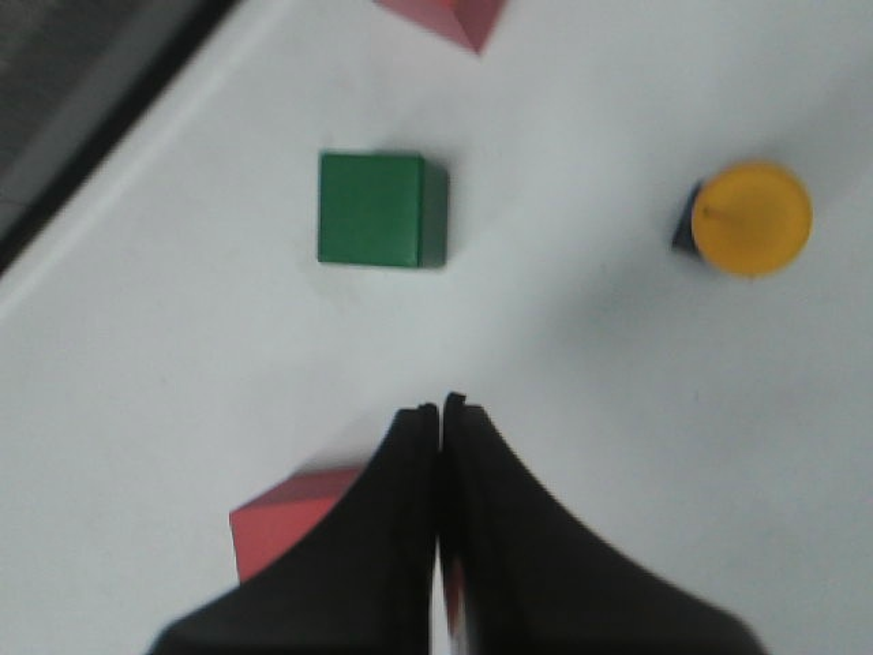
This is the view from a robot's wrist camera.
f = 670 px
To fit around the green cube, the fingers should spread 5.9 cm.
